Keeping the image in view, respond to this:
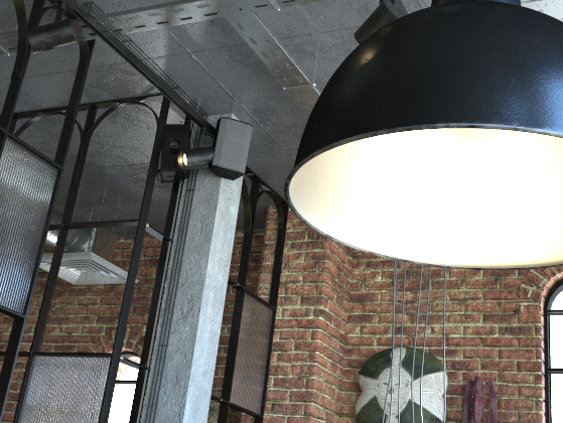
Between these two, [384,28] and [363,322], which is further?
[363,322]

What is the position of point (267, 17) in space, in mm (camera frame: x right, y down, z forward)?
(-57, -772, 3481)

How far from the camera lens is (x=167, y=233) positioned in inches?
166

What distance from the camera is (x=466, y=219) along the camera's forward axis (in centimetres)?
151

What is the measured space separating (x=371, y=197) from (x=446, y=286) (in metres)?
3.76

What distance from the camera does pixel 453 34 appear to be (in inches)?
43.4

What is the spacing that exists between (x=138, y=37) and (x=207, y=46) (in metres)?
0.30

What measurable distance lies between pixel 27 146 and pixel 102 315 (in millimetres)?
2970

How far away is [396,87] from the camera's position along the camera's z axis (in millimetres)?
1084

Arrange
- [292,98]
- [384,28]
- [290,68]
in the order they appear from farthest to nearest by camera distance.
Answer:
[292,98]
[290,68]
[384,28]

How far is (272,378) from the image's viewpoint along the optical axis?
5000 mm

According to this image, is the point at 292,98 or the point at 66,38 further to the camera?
the point at 292,98

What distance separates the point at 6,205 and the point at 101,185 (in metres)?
2.21

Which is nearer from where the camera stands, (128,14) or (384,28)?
(384,28)

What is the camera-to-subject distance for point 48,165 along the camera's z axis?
3.45 meters

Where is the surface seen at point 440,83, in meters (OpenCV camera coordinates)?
(0.19, -0.15, 1.06)

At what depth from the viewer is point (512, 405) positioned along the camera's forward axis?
4.75 metres

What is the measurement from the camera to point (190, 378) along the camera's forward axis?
3.87 meters

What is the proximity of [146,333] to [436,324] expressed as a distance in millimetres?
1811

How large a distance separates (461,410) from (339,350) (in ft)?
2.49

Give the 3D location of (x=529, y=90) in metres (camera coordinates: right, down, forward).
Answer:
(0.29, -0.14, 1.04)

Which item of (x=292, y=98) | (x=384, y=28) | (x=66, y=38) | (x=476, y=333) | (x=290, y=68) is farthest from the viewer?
(x=476, y=333)

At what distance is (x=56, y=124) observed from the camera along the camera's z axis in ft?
15.3
